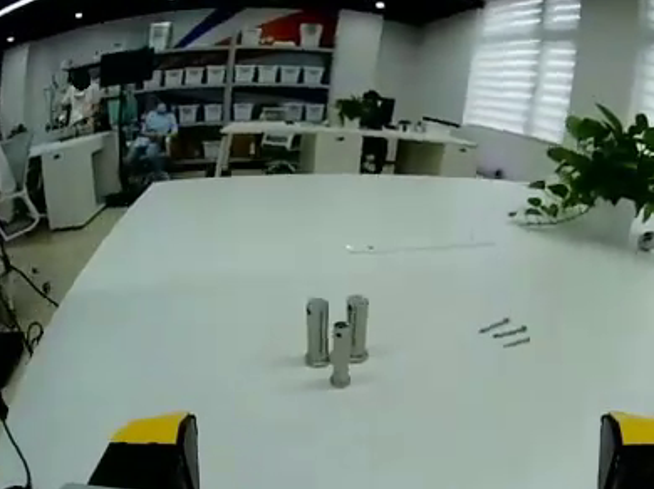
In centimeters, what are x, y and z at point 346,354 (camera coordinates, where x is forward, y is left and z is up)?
(26.1, -1.3, -8.3)

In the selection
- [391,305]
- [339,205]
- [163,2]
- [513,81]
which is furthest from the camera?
[163,2]

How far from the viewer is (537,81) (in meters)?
2.64

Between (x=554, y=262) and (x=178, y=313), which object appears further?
(x=554, y=262)

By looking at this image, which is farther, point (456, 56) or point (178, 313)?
point (456, 56)

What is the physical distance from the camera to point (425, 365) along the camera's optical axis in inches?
10.99

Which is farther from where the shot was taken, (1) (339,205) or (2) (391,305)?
(1) (339,205)

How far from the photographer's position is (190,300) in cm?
33.9

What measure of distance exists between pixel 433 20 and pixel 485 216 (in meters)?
5.03

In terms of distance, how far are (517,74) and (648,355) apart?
352.3 centimetres

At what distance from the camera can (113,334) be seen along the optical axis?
28.1cm

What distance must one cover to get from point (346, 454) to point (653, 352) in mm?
386

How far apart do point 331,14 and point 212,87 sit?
1.85 m

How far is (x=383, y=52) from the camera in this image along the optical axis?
4.67 metres

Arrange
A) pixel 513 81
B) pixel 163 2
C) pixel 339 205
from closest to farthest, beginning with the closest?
pixel 339 205
pixel 513 81
pixel 163 2

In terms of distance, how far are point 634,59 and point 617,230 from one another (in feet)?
7.25

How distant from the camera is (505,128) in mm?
3108

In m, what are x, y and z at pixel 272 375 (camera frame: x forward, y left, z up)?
(0.262, 0.045, -0.101)

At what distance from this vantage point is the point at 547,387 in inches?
9.84

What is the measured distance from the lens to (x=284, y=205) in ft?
1.90

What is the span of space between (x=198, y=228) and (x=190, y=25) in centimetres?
461.1

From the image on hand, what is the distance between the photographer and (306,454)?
0.20m

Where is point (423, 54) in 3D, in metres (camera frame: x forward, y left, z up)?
(4.566, -1.290, 2.826)
